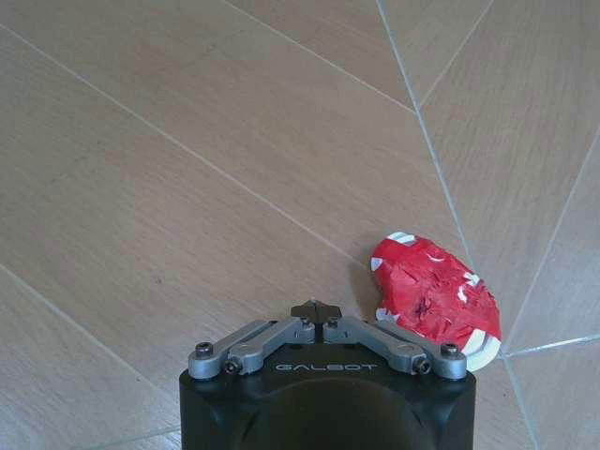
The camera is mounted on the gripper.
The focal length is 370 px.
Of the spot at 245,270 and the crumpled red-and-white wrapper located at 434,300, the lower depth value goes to the crumpled red-and-white wrapper located at 434,300.
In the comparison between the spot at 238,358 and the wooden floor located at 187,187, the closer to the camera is the spot at 238,358.
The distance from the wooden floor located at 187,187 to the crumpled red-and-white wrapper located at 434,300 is 18.6 cm.
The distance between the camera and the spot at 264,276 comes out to 25.4 cm.
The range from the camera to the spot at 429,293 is 22.2 cm.
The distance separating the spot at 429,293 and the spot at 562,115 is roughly 23.5 cm.
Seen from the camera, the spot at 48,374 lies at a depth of 22.3 cm.
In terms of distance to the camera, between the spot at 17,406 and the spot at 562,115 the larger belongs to the spot at 562,115.
